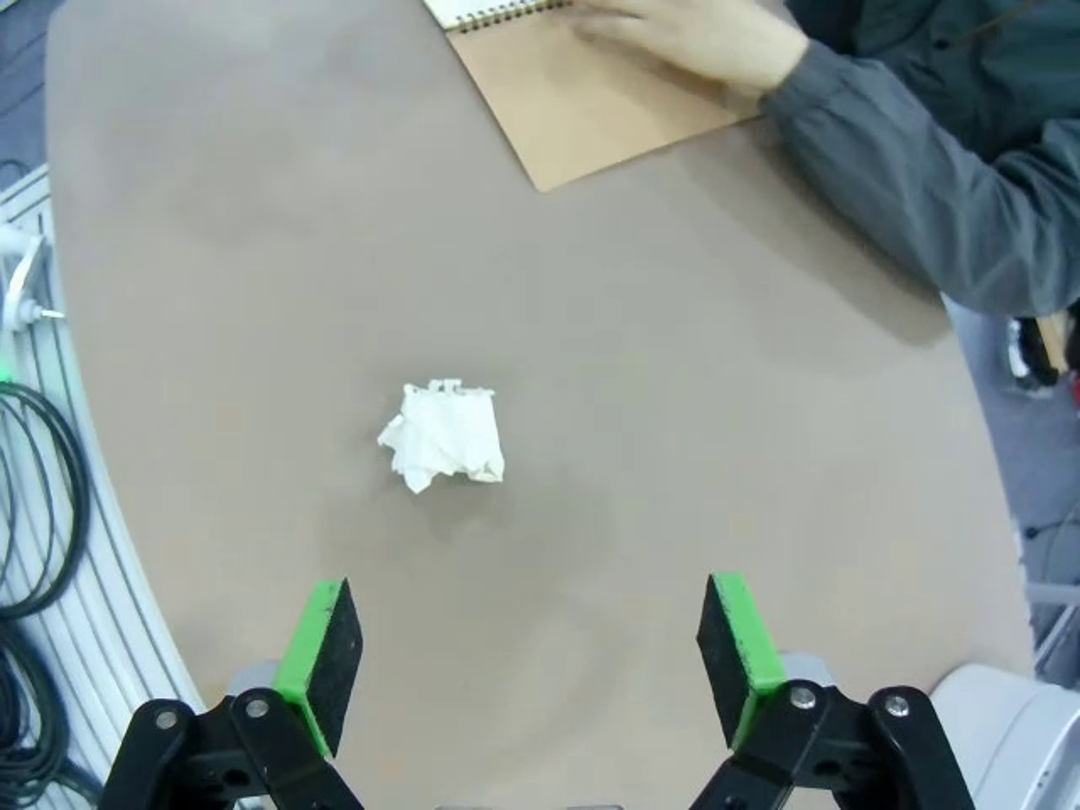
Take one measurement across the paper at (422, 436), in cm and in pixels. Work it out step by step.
Real span ≈ 6.6 cm
Endpoints: (378, 442), (497, 427)
Apparent span = sqrt((497 - 378)^2 + (442 - 427)^2) = 120 px
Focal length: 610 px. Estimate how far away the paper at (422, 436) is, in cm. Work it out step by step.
Depth = focal length * real span / apparent span = 610 * 6.6 / 120 = 33.5 cm
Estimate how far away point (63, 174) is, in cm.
31.6
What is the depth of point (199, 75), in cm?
33.7
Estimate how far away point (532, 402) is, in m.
0.352
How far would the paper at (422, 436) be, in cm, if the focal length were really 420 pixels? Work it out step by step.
Depth = focal length * real span / apparent span = 420 * 6.6 / 120 = 23.1 cm
